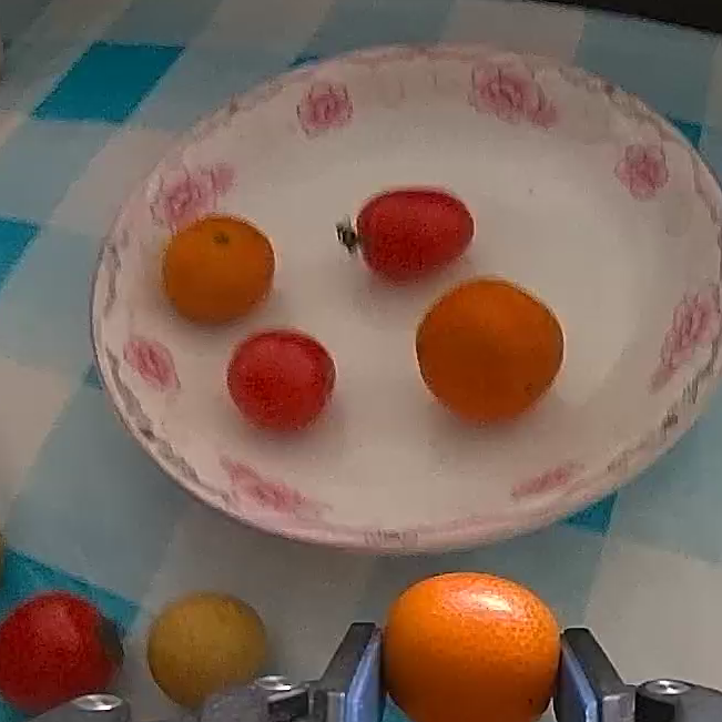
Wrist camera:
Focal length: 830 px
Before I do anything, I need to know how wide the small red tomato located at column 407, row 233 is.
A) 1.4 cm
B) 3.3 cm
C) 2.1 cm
B)

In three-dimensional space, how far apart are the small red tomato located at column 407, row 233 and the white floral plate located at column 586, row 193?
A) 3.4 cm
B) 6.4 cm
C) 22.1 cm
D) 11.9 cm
B)

